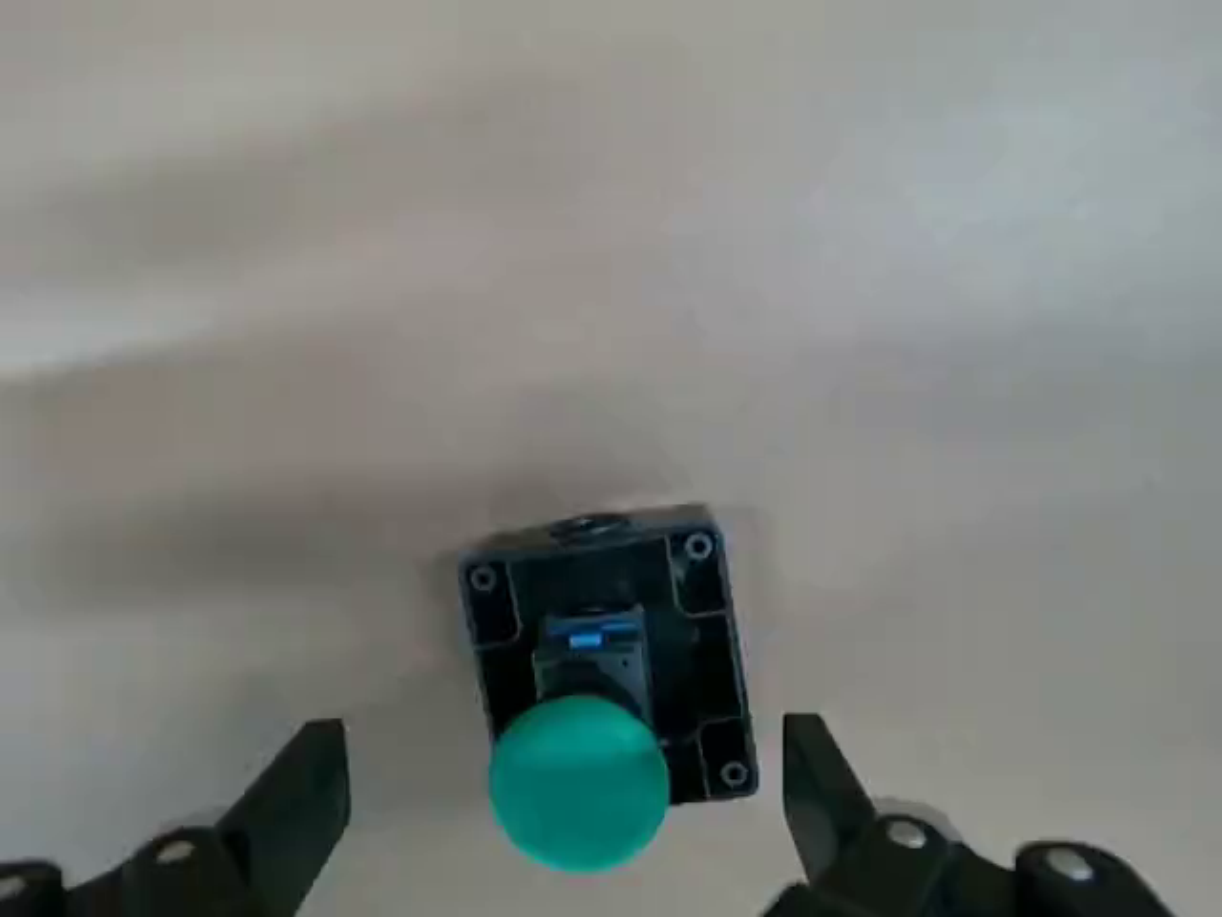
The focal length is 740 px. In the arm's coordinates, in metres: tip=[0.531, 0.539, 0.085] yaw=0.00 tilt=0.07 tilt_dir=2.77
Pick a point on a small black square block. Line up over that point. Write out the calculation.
Small black square block: pixel (610, 642)
Where the gripper would land: (579, 696)
Gap right in the image: about 0.005 m
Gap up in the image: about 0.004 m
Image right, in the arm's axes = (cos(yaw), sin(yaw)) = (cos(0.00), sin(0.00)) = (1.000, 0.000)
Image up, in the arm's axes = (-sin(yaw), cos(yaw)) = (0.000, 1.000)
Move = gap right * image right + gap up * image up = 0.005 * (1.000, 0.000) + 0.004 * (0.000, 1.000) = (0.005, 0.004) m
Target = tip + move = (0.531, 0.539) + (0.005, 0.004) = (0.536, 0.543) m
Distance to move = sqrt(0.005^2 + 0.004^2) = 0.006 m
Lined up already (within 0.02 m)? 0.006 < 0.02, so yes
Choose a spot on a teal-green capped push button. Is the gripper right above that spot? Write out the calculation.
Teal-green capped push button: pixel (579, 780)
Where the gripper would land: (579, 696)
Gap right in the image: about 0.000 m
Gap up in the image: about -0.016 m
Image right, in the arm's axes = (cos(yaw), sin(yaw)) = (cos(0.00), sin(0.00)) = (1.000, 0.000)
Image up, in the arm's axes = (-sin(yaw), cos(yaw)) = (0.000, 1.000)
Move = gap right * image right + gap up * image up = 0.000 * (1.000, 0.000) + (-0.016) * (0.000, 1.000) = (0.000, -0.016) m
Target = tip + move = (0.531, 0.539) + (0.000, -0.016) = (0.531, 0.523) m
Distance to move = sqrt(0.000^2 + (-0.016)^2) = 0.016 m
Lined up (within 0.02 m)? 0.016 < 0.02, so yes
